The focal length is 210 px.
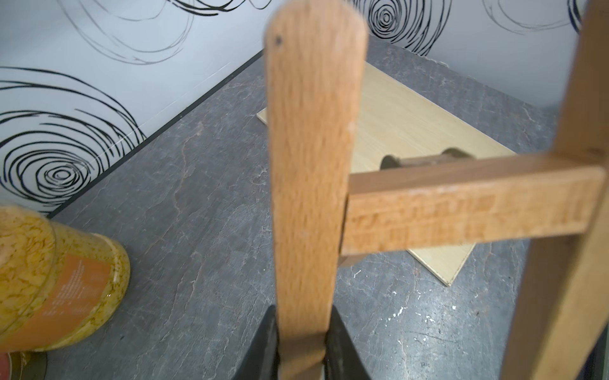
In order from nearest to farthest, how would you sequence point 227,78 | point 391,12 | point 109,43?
1. point 109,43
2. point 227,78
3. point 391,12

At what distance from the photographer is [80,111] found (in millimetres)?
357

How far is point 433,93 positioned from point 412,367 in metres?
0.505

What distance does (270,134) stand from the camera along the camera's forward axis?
0.048m

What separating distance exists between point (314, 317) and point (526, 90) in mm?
742

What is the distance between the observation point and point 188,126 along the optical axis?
44.6 centimetres

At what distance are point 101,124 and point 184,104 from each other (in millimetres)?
156

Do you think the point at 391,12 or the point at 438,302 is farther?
the point at 391,12

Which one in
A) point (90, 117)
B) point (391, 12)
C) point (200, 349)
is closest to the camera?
point (200, 349)

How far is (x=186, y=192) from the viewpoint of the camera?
38.2 centimetres

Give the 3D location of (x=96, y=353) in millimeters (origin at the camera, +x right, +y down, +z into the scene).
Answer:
(-273, 200, 280)

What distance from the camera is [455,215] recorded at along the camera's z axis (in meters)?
0.055

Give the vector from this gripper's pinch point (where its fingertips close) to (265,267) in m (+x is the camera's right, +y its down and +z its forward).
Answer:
(-0.057, 0.058, 0.233)

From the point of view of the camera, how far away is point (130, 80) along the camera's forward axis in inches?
15.42

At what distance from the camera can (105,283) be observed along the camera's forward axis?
274 millimetres

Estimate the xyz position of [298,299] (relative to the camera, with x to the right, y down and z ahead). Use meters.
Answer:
(-0.001, 0.032, 0.068)

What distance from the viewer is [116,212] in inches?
14.34

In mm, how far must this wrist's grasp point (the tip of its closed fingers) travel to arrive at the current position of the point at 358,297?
250

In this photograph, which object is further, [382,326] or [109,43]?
[109,43]

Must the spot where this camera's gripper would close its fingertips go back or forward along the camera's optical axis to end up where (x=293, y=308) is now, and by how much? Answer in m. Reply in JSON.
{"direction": "back", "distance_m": 0.026}

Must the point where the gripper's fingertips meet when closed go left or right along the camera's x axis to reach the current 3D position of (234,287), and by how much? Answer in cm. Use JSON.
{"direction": "left", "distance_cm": 10.0}

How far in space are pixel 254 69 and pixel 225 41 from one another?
8.2 cm

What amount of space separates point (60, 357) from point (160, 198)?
226mm

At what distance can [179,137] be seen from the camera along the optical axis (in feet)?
1.424

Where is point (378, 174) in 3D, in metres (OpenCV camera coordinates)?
(0.021, -0.005, 0.060)

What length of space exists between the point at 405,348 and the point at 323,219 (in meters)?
0.326

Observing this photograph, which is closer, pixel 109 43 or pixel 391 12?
pixel 109 43
